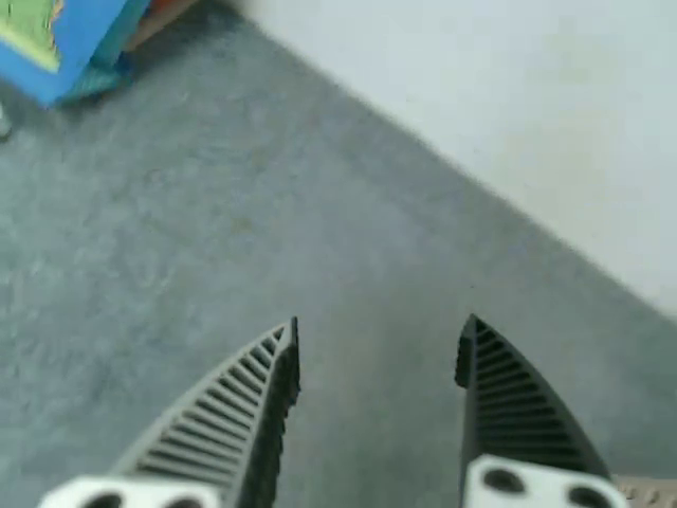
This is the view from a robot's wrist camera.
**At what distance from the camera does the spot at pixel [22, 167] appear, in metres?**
roughly 0.337 metres

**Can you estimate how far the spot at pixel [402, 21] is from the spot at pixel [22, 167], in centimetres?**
roughly 30.1 centimetres

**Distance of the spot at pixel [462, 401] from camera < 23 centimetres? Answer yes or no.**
no

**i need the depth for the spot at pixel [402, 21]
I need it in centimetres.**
roughly 37.6 centimetres

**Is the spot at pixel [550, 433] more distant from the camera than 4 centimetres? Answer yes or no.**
yes

